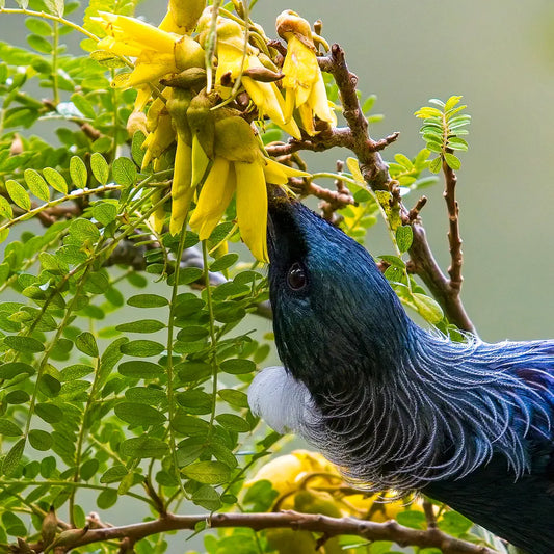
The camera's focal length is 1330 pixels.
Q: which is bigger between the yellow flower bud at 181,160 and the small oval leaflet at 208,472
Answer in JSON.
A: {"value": "yellow flower bud"}
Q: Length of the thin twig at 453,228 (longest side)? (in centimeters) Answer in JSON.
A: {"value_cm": 4}
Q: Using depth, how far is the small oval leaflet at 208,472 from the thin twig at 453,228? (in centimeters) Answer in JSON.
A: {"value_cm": 10}
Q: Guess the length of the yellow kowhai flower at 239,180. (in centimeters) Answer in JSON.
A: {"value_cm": 4}
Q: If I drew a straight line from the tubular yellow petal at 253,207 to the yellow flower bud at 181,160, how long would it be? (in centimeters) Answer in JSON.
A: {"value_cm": 2}
